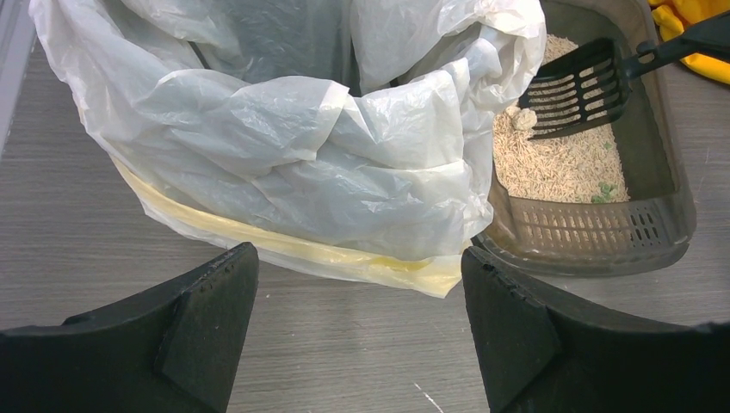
Input: Would the left-right distance between the handle at column 703, row 39 and the scoop at column 576, row 95 start shrinking if the handle at column 703, row 39 rolled toward the right of the picture?
Output: no
Input: Sharing only one half of the picture, left or right, which half would mostly show the bag at column 219, row 85?
Output: left
Input: If this photo were rotated 180 degrees, which side of the handle at column 703, row 39 would the scoop at column 576, row 95 be on: right or left?
Output: right
